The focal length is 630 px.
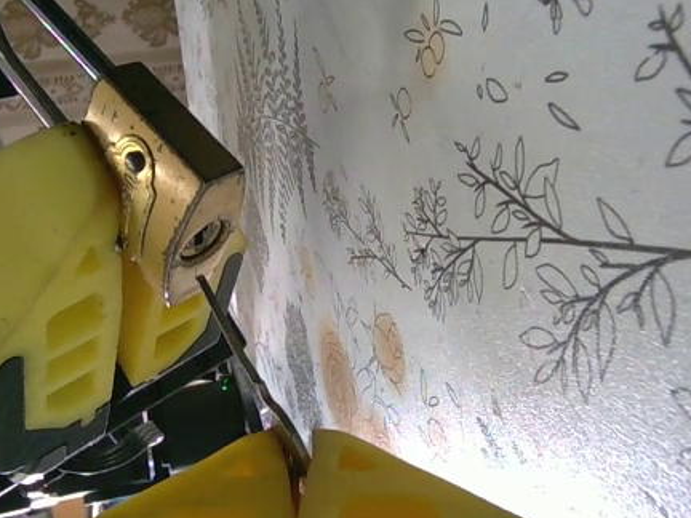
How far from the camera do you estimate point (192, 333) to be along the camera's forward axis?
0.459 feet

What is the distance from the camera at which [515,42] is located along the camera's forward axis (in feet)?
0.254

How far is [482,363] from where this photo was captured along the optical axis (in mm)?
101

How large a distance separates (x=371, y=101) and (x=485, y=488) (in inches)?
2.96

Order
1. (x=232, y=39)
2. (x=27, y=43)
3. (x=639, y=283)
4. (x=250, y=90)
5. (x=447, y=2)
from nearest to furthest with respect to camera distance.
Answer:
1. (x=639, y=283)
2. (x=447, y=2)
3. (x=250, y=90)
4. (x=232, y=39)
5. (x=27, y=43)

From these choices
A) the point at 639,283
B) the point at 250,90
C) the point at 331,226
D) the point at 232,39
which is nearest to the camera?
the point at 639,283

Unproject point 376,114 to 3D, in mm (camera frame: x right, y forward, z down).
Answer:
(6, 126, -29)

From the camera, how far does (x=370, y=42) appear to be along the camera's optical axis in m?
0.122

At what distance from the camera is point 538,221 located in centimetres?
8.0

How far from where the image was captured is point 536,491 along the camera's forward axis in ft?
0.302

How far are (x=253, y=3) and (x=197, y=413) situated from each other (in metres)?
0.323

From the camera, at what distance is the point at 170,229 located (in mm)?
89

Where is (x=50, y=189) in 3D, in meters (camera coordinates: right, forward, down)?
(-0.045, 0.091, -0.011)

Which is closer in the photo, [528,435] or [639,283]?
[639,283]

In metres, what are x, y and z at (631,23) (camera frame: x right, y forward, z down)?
(0.027, 0.060, -0.022)

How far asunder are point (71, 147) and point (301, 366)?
173 mm

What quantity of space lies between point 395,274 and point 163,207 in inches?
2.27

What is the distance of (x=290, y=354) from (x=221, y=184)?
0.195 metres

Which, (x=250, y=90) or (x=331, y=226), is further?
(x=250, y=90)

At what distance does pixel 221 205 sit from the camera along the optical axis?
89 mm

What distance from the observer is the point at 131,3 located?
2.137 ft

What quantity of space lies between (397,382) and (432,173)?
5.5cm

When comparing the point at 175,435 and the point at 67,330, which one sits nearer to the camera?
the point at 67,330
